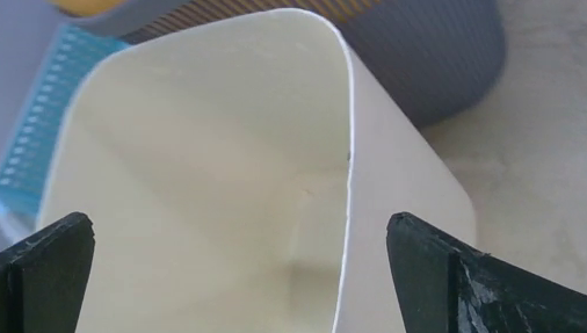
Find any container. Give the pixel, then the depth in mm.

(208,197), 416 mm

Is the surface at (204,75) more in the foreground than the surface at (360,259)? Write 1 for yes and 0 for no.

0

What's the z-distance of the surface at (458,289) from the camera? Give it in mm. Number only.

104

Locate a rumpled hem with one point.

no rumpled hem visible

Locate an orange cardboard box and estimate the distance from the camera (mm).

orange cardboard box not found

